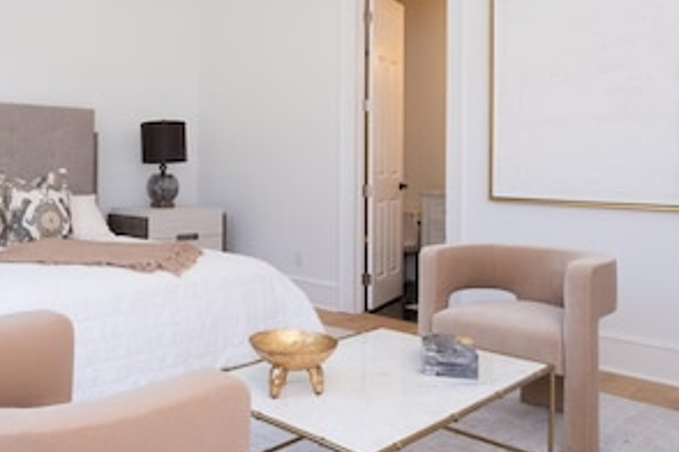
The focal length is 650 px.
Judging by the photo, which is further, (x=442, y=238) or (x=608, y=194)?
(x=442, y=238)

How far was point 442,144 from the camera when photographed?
642 centimetres

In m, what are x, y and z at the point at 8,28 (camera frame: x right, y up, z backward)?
(-2.26, 1.36, -4.00)

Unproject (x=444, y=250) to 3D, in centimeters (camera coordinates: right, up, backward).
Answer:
(43, -9, -305)

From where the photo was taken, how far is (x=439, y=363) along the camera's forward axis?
2093 millimetres

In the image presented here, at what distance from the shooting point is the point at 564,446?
2681mm

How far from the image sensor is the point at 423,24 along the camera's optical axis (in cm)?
646

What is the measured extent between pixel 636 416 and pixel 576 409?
693 millimetres

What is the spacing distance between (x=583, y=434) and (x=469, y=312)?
0.56m

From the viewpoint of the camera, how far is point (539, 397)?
3108 mm

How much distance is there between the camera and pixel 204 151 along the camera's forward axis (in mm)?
5443

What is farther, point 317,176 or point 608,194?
point 317,176

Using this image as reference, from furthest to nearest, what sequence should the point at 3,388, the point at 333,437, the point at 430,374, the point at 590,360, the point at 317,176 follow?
1. the point at 317,176
2. the point at 590,360
3. the point at 430,374
4. the point at 333,437
5. the point at 3,388

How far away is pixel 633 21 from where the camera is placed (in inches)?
140

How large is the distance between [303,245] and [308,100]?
1.08 meters

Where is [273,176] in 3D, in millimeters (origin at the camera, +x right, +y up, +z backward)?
(-535, 394, -5017)

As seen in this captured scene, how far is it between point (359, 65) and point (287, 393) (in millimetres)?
3168

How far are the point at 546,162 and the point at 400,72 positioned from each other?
5.57ft

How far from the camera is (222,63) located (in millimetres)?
5233

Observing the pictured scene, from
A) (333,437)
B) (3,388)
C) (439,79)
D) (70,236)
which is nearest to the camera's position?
(3,388)

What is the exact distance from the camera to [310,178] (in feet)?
15.8

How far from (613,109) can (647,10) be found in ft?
1.64

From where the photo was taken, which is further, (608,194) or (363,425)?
(608,194)
